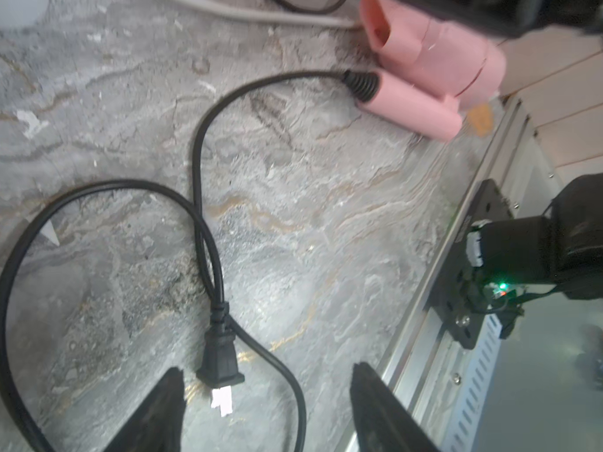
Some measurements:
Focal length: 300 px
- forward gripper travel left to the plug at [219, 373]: 1.4 in
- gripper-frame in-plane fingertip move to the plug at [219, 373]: 1.0 in left, 1.9 in down
